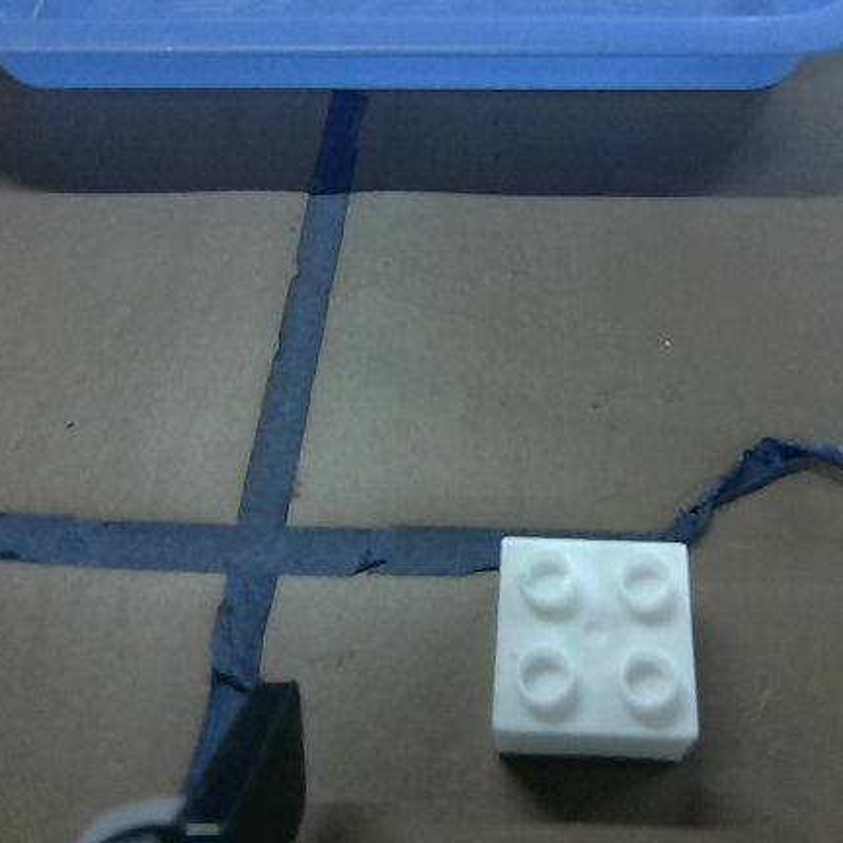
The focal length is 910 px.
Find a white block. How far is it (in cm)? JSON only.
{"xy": [594, 676], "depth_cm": 14.4}
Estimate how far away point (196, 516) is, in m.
0.183
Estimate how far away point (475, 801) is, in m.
0.153
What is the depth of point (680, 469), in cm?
18.6
